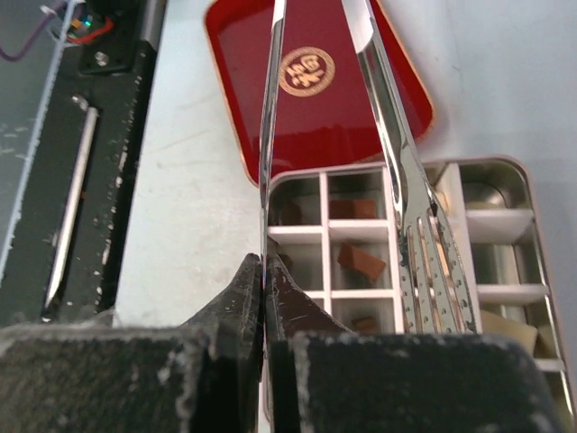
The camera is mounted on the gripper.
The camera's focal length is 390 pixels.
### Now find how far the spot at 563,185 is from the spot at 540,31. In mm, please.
145

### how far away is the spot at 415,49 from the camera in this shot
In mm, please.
371

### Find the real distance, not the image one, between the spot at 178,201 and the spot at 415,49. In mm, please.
267

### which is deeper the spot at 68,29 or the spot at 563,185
spot at 68,29

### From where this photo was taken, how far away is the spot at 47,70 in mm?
456

